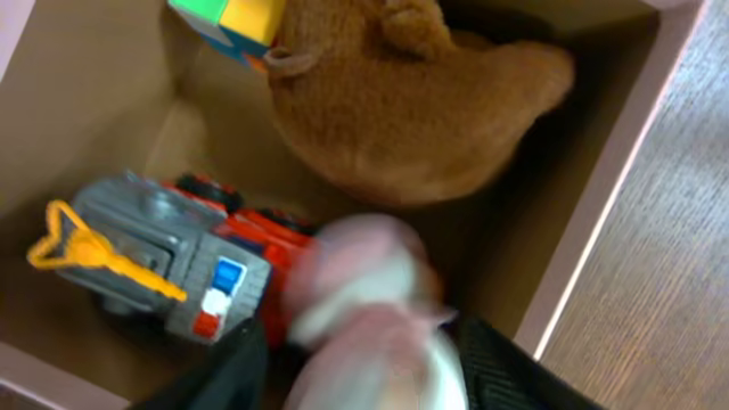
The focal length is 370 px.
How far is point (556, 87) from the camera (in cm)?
13.5
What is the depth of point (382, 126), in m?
0.138
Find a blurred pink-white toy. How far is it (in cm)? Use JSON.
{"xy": [365, 289], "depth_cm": 14.2}
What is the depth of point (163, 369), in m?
0.137
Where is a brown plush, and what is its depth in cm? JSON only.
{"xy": [398, 103], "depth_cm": 13.7}
